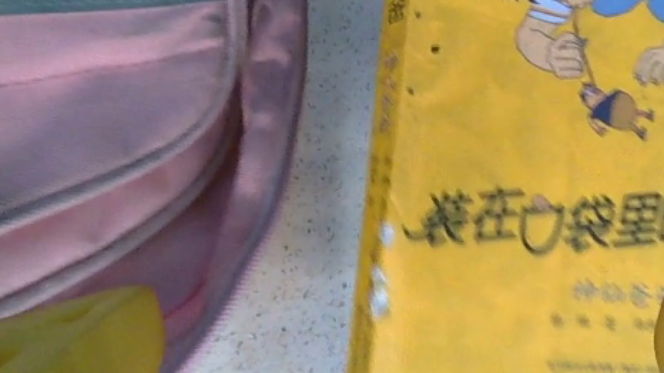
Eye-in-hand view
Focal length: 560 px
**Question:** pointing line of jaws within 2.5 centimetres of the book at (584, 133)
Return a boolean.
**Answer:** false

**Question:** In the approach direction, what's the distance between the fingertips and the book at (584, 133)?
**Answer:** 7.9 centimetres.

